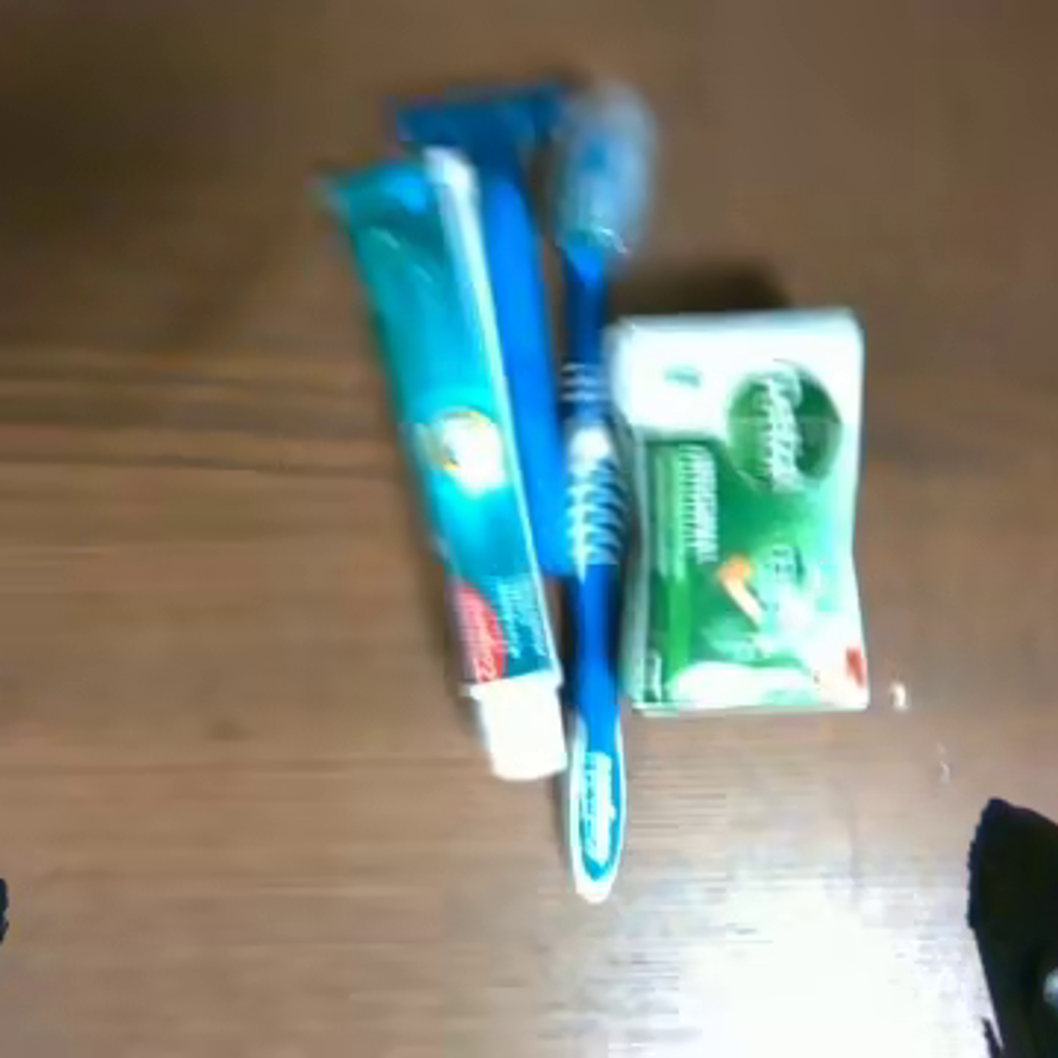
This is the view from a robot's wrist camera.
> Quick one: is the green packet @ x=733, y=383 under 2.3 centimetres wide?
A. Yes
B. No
B.
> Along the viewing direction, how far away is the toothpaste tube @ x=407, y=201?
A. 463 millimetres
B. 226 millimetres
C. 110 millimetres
B.
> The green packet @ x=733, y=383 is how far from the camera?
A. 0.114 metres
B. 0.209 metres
B.
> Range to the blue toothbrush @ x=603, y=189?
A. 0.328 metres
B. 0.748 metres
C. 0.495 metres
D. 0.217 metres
D.
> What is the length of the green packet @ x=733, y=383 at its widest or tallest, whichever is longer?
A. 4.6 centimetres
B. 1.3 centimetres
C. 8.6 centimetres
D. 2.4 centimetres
C.
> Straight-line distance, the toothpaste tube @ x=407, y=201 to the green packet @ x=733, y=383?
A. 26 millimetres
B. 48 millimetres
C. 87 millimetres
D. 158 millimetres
C.
